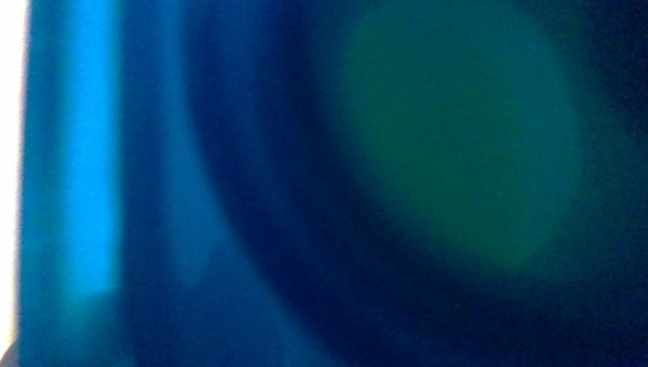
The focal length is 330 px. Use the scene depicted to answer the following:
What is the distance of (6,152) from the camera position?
20.6 cm

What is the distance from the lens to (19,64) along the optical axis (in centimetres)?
21.4
